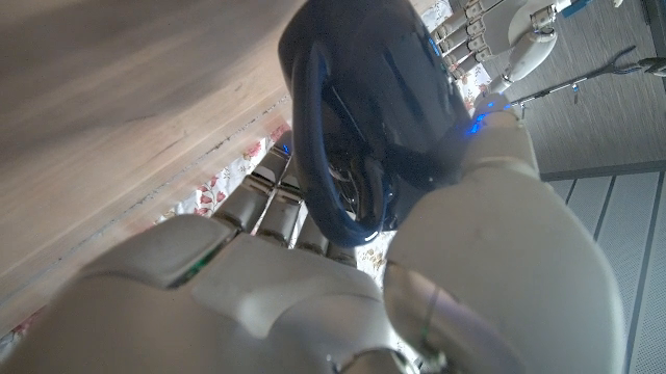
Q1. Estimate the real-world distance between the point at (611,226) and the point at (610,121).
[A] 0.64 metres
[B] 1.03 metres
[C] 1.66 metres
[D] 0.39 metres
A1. [A] 0.64 metres

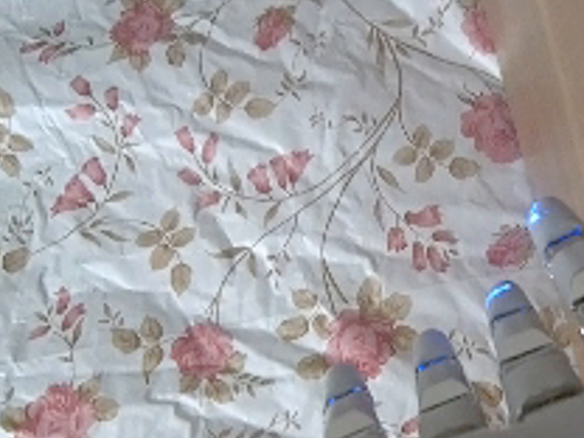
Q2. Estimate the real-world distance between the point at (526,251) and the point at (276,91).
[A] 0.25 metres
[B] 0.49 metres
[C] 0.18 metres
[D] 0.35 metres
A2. [A] 0.25 metres

